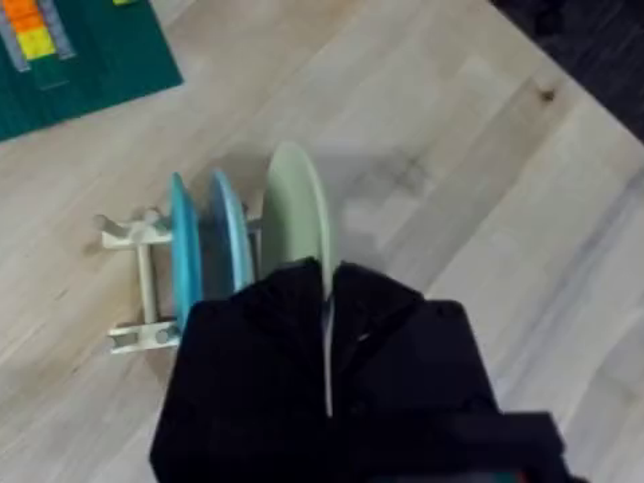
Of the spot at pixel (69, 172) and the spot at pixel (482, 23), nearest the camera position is the spot at pixel (69, 172).
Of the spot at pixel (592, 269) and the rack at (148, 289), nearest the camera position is the rack at (148, 289).
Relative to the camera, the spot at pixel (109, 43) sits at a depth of 34.9 cm.
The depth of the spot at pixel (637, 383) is 38.2 cm.
